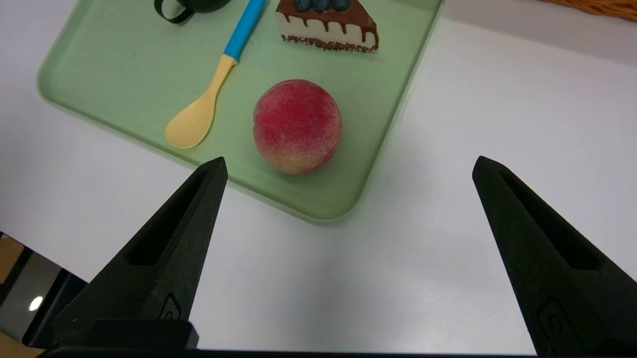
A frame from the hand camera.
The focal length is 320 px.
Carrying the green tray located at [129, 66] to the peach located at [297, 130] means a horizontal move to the right in the frame.
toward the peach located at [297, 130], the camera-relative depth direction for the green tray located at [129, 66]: closer
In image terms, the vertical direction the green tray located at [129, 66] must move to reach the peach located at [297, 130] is down.
